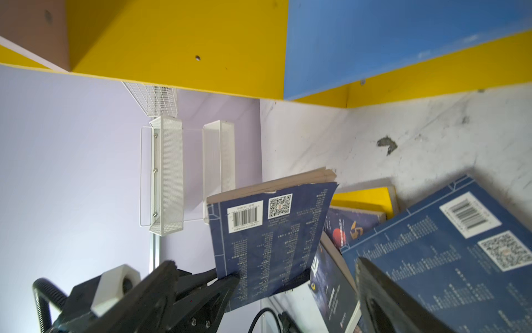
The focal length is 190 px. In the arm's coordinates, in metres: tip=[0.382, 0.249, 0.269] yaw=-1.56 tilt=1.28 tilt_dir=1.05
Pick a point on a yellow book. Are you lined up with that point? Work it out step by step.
Yellow book: pixel (377, 199)
Spot straight below the gripper: (506, 221)
Error right in the image: about -0.117 m
Error up in the image: about 0.005 m
Image right, in the arm's axes = (cos(yaw), sin(yaw)) = (cos(-1.56), sin(-1.56)) = (0.011, -1.000)
Image up, in the arm's axes = (-sin(yaw), cos(yaw)) = (1.000, 0.011)
Move = error right * image right + error up * image up = -0.117 * (0.011, -1.000) + 0.005 * (1.000, 0.011) = (0.004, 0.117) m
Target = tip + move = (0.382, 0.249) + (0.004, 0.117) = (0.386, 0.366) m
Length of the move = sqrt(0.004^2 + 0.117^2) = 0.117 m
Lined up (within 0.02 m)? 0.117 >= 0.02, so no
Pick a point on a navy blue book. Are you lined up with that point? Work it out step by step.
Navy blue book: pixel (451, 249)
Spot straight below the gripper: (506, 221)
Error right in the image: about -0.030 m
Error up in the image: about -0.033 m
Image right, in the arm's axes = (cos(yaw), sin(yaw)) = (cos(-1.56), sin(-1.56)) = (0.011, -1.000)
Image up, in the arm's axes = (-sin(yaw), cos(yaw)) = (1.000, 0.011)
Move = error right * image right + error up * image up = -0.030 * (0.011, -1.000) + (-0.033) * (1.000, 0.011) = (-0.033, 0.030) m
Target = tip + move = (0.382, 0.249) + (-0.033, 0.030) = (0.349, 0.279) m
Length of the move = sqrt((-0.033)^2 + 0.030^2) = 0.045 m
Lined up (within 0.02 m)? 0.045 >= 0.02, so no
